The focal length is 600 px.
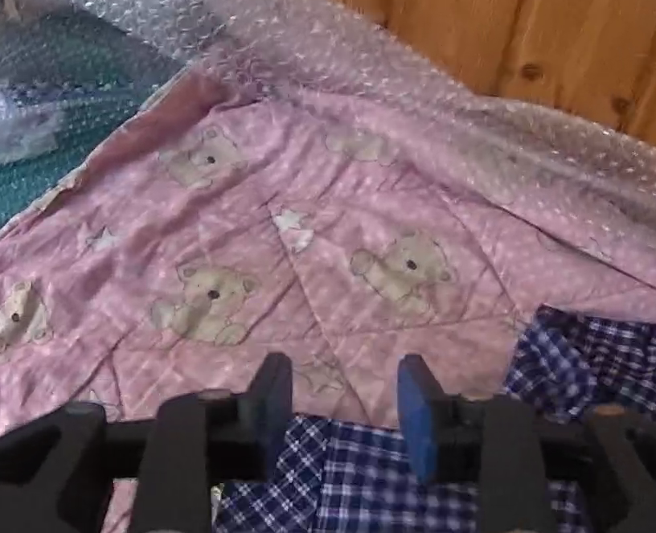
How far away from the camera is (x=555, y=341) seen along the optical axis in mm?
311

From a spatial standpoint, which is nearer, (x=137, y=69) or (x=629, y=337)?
(x=629, y=337)

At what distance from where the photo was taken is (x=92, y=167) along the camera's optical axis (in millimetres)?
402

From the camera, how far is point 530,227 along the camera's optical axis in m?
0.38

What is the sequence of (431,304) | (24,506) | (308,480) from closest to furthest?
(24,506), (308,480), (431,304)

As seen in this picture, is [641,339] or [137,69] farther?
[137,69]

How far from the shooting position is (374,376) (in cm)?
32.7

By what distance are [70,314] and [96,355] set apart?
34mm

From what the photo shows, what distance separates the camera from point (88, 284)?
35.1cm

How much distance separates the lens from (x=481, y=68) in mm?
368

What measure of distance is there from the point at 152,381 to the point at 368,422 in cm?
12.0

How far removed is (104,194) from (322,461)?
0.784 ft

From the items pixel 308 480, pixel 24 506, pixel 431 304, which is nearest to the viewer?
pixel 24 506

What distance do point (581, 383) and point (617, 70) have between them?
0.612 ft

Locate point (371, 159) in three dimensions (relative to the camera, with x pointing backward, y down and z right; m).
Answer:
(-0.416, -0.075, 0.030)

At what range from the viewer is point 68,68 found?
42.6cm

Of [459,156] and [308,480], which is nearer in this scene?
[308,480]

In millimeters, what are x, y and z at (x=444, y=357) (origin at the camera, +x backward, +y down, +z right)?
(-336, 52, 67)

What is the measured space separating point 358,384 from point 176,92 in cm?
25.2

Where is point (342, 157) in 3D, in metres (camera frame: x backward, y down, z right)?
(-0.418, -0.077, 0.010)

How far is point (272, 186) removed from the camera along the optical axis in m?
0.41

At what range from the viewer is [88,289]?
350 mm

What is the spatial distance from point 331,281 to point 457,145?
12.1 centimetres
